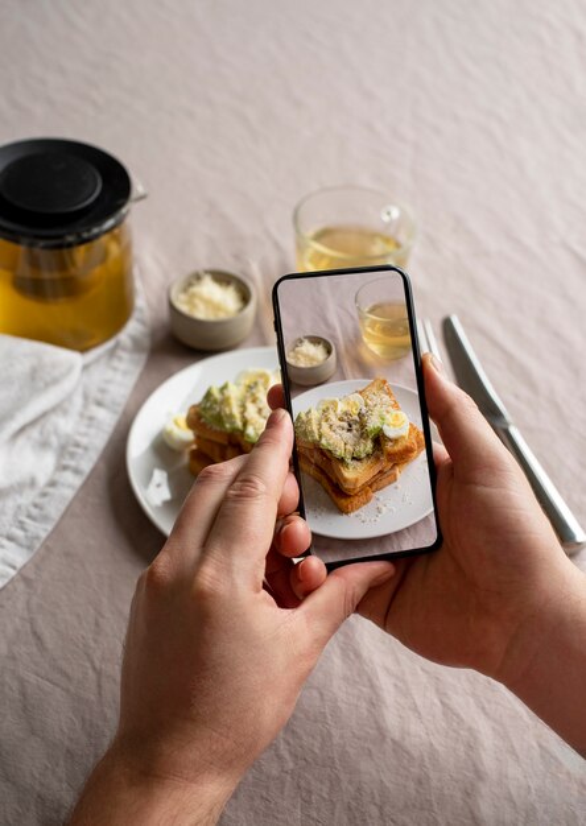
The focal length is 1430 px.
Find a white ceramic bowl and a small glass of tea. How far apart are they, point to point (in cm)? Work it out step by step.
White ceramic bowl: pixel (213, 326), depth ≈ 115.6 cm
Small glass of tea: pixel (351, 230), depth ≈ 123.6 cm
Offset across the image ≈ 14.5 cm
Depth offset = 123.6 − 115.6 = 8.0 cm
Distance = √(offset across the image² + depth offset²) = √(14.5² + 8.0²) = 16.6 cm
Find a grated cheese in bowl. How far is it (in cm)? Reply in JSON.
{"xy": [210, 298], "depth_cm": 117.5}
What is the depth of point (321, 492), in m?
0.951
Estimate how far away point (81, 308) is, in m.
1.142
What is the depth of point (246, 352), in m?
1.151
